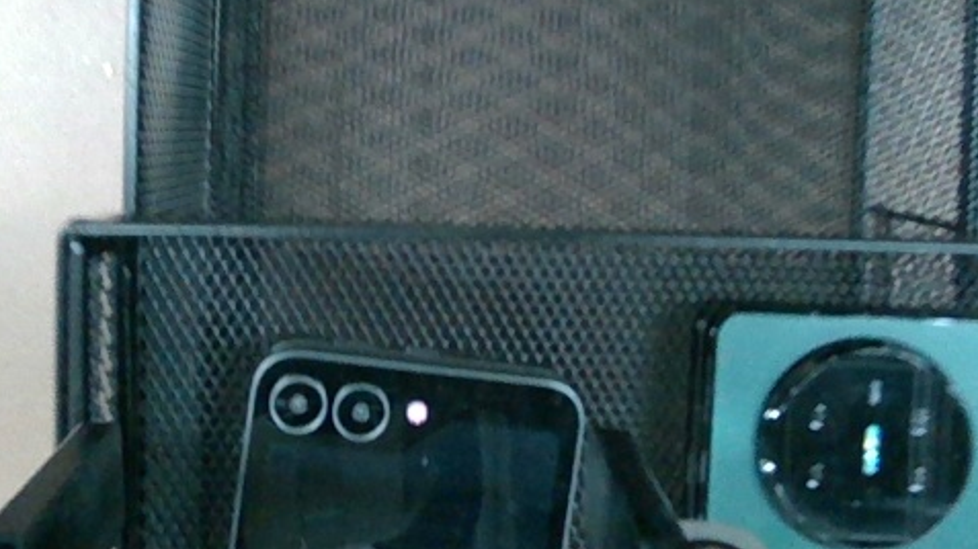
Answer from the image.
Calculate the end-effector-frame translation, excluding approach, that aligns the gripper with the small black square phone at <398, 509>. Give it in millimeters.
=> 8 to the right, 16 down
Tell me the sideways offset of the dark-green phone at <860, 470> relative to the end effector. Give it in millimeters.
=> 108 to the right
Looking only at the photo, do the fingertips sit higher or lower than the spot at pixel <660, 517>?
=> higher
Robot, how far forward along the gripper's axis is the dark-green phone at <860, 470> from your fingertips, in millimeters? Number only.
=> 5
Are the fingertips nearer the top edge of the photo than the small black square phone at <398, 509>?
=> yes
